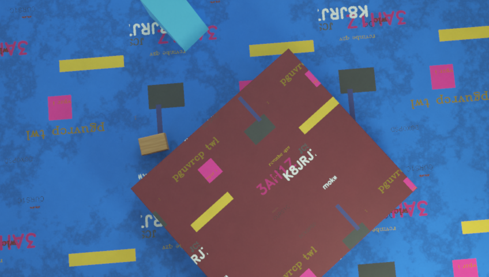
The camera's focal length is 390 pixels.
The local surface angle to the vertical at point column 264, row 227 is 90 degrees.
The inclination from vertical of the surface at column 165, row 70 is 90 degrees.
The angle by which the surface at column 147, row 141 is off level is 0 degrees.
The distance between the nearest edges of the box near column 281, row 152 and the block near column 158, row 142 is 1.2 cm.
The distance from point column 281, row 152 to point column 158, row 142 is 16.1 cm.
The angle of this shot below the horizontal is 86 degrees.
